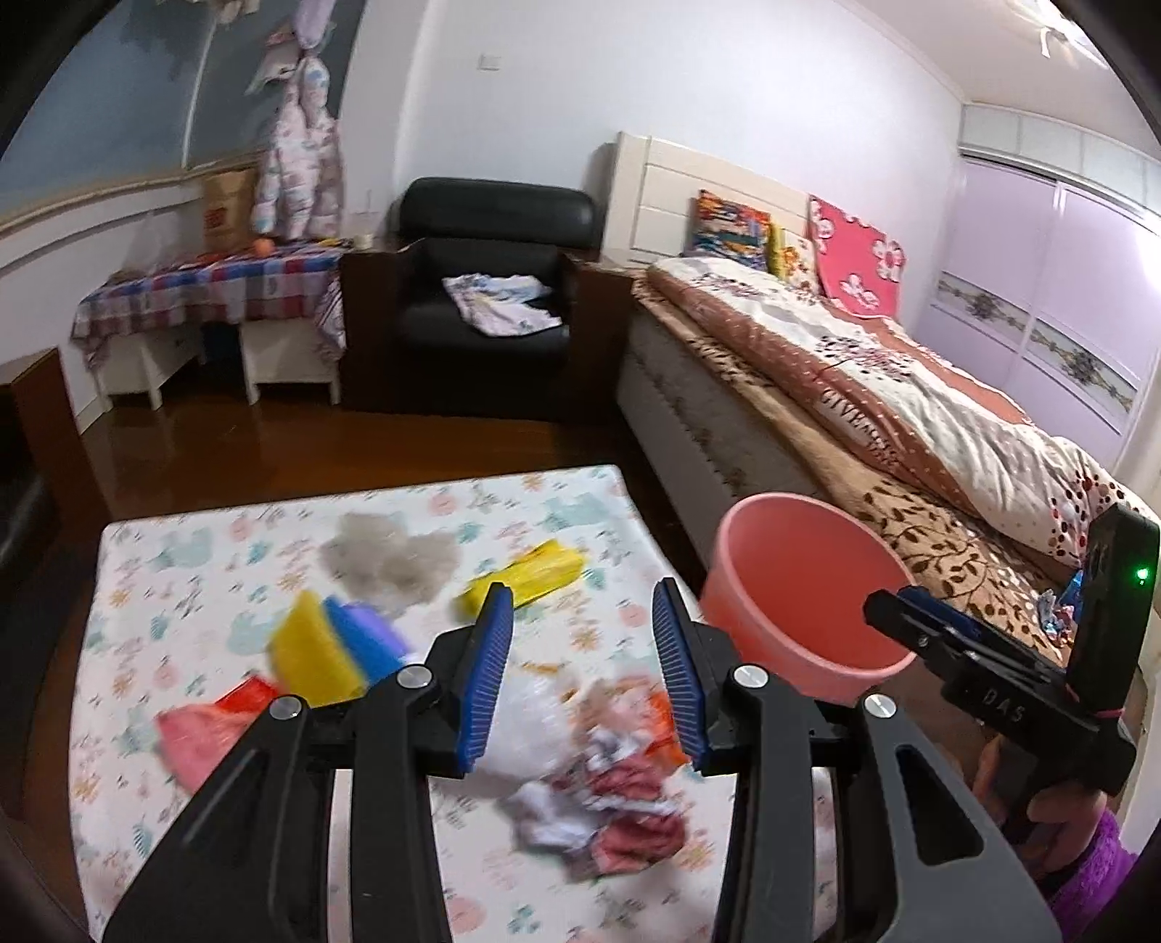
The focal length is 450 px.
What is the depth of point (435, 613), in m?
0.29
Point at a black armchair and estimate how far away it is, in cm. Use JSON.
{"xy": [496, 213], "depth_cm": 150.3}
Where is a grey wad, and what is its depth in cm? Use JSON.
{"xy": [392, 558], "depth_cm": 28.3}
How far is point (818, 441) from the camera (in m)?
0.63
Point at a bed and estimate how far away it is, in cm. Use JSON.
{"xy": [908, 406], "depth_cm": 56.3}
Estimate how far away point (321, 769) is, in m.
0.06
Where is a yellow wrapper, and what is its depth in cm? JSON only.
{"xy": [530, 573], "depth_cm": 31.0}
